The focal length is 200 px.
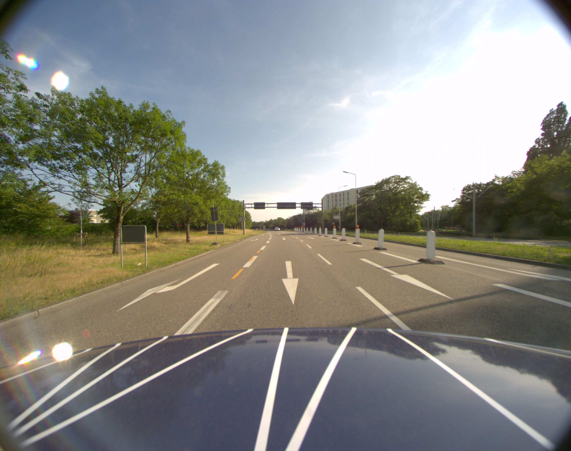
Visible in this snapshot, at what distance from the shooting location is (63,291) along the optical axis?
17.5ft

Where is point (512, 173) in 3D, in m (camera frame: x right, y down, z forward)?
(43.91, -10.49, 38.95)

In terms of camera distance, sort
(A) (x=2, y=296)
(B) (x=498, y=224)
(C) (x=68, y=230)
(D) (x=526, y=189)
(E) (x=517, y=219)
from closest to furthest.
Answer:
(A) (x=2, y=296) < (C) (x=68, y=230) < (D) (x=526, y=189) < (E) (x=517, y=219) < (B) (x=498, y=224)

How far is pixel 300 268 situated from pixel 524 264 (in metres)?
7.78

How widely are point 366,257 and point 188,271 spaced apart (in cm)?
817

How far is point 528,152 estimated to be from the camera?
52554 millimetres

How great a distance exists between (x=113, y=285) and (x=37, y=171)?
264 inches

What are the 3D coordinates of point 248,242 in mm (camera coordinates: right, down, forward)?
(-4368, 1641, 22766)

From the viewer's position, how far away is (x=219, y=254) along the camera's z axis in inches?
523

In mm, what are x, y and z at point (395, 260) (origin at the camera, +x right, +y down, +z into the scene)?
(4807, 1447, 8862)

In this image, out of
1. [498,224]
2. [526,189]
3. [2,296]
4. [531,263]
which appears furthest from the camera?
[498,224]

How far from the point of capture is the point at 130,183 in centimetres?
1286

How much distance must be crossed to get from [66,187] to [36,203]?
18.2 metres

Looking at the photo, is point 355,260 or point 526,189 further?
point 526,189

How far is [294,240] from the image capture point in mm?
22830

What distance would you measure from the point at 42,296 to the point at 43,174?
7236 millimetres

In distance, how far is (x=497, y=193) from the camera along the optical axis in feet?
116

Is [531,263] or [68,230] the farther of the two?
[68,230]

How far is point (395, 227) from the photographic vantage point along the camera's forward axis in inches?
1682

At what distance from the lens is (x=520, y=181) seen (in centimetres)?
2991

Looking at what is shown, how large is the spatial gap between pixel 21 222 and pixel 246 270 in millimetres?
30870

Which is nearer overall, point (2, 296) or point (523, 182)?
point (2, 296)

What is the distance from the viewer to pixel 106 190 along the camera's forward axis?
37.2 feet
